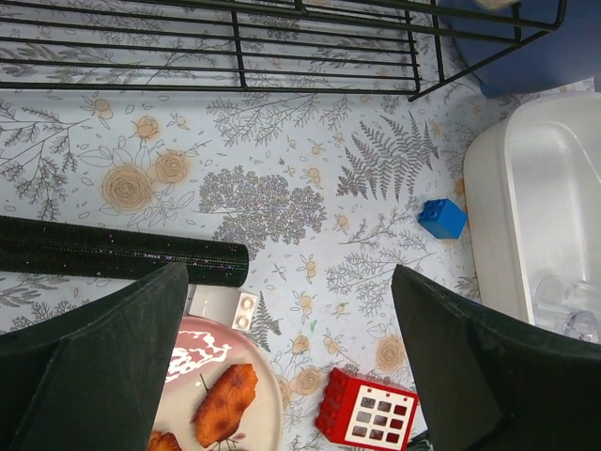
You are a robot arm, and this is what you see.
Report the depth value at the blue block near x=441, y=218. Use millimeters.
412 mm.
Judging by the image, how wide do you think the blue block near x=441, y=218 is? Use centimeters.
5.3 cm.
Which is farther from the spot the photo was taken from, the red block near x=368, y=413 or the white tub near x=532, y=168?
The white tub.
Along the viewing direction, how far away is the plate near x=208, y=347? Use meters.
0.327 m.
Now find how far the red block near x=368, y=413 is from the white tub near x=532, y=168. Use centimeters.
41.4 cm.
